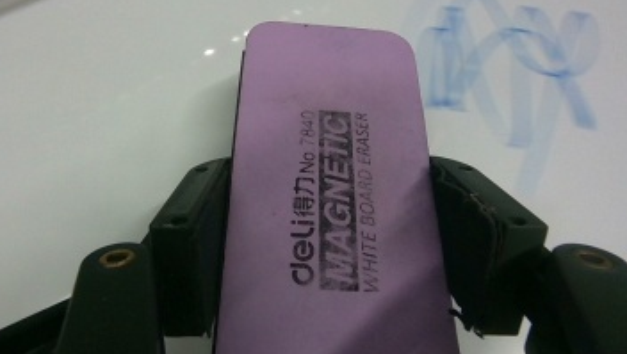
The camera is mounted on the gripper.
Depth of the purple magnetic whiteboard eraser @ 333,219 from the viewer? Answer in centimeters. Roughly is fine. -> 8cm
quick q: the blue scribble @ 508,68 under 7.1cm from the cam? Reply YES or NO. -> NO
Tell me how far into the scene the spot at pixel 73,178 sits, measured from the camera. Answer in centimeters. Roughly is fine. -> 12cm
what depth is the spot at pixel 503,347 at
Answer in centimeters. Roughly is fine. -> 11cm
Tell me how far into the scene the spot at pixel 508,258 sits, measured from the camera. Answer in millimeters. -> 69mm
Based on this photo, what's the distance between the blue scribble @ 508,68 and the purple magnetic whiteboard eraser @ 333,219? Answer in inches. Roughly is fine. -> 5in
